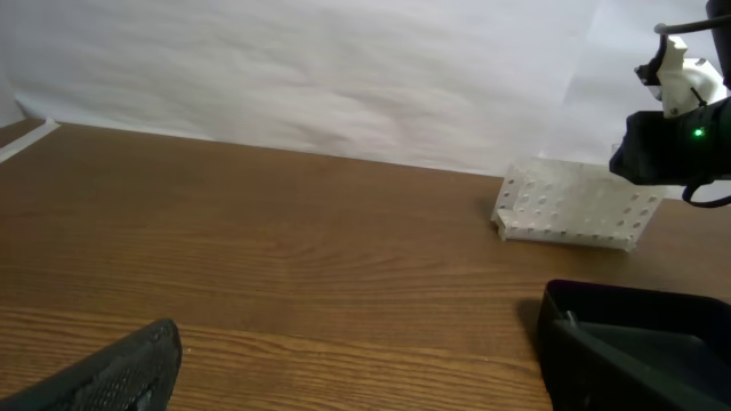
the white rack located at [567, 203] separation from fingertips	44.0 cm
